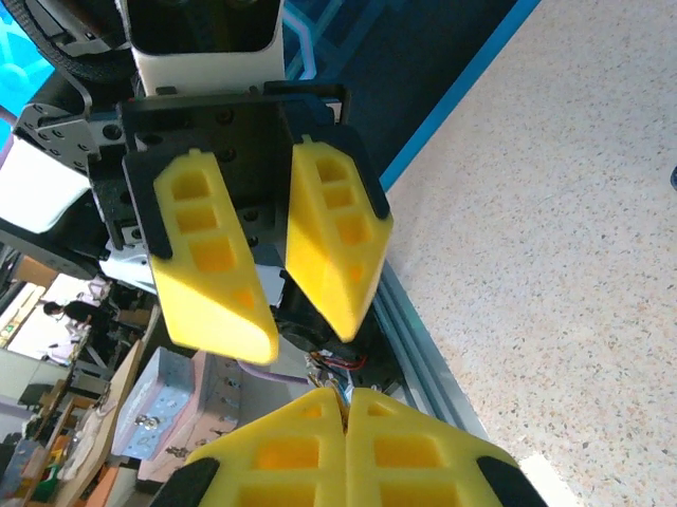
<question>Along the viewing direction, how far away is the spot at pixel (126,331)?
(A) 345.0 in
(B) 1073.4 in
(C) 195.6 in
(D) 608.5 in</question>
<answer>(C) 195.6 in</answer>
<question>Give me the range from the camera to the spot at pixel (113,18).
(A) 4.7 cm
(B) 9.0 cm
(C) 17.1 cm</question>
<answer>(C) 17.1 cm</answer>
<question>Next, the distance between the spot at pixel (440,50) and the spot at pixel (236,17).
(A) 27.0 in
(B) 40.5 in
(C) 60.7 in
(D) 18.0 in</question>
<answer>(A) 27.0 in</answer>
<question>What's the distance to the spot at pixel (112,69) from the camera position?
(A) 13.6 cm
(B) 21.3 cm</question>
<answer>(B) 21.3 cm</answer>
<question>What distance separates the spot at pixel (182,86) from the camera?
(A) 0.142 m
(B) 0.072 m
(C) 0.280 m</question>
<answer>(A) 0.142 m</answer>
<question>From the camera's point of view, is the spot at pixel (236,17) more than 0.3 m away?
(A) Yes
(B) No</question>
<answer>(B) No</answer>
